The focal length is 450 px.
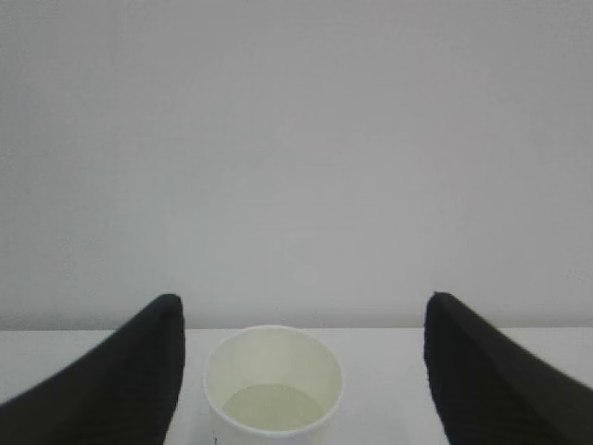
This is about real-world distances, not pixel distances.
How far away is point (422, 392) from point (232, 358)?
0.682 ft

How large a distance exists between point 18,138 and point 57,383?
0.408m

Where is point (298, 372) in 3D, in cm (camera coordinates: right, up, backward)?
(0.2, -11.2, -31.0)

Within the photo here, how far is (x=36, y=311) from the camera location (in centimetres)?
49.1

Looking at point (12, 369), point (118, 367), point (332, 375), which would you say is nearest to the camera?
point (118, 367)

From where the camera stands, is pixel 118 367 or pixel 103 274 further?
pixel 103 274

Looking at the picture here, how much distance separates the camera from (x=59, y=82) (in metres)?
0.396

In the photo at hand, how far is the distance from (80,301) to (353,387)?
11.78 inches

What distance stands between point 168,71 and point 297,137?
12.8cm

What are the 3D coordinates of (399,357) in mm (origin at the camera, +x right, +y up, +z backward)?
(104, -150, -459)

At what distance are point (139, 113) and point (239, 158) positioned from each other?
0.318 ft

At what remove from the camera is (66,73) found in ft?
1.289

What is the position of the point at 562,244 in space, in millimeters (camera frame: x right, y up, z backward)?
(290, -40, -501)

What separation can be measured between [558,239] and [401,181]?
0.632ft

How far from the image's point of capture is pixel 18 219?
446mm

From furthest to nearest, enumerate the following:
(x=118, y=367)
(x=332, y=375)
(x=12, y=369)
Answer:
1. (x=12, y=369)
2. (x=332, y=375)
3. (x=118, y=367)

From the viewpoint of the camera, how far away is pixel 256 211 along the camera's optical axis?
460 mm

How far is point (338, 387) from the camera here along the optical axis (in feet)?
0.886

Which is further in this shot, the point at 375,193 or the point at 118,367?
the point at 375,193

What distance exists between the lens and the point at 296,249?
48.2 centimetres

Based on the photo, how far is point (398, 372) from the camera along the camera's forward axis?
43.9 centimetres

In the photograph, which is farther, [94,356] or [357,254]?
[357,254]

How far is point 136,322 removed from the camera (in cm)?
9.8
